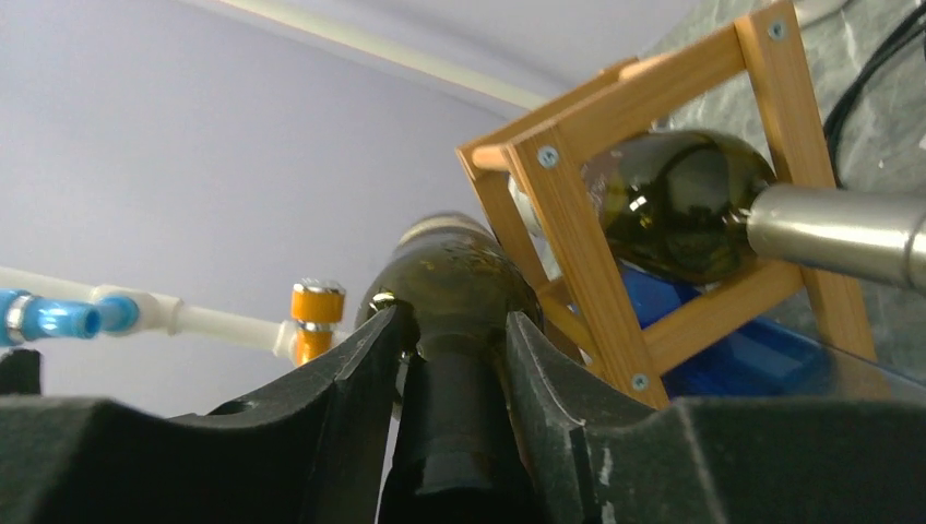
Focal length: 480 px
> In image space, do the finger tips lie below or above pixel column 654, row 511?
above
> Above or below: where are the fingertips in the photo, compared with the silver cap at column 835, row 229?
below
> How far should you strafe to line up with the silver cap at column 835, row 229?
11.9 cm to the right
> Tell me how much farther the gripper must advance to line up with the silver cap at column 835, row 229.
approximately 2.0 cm
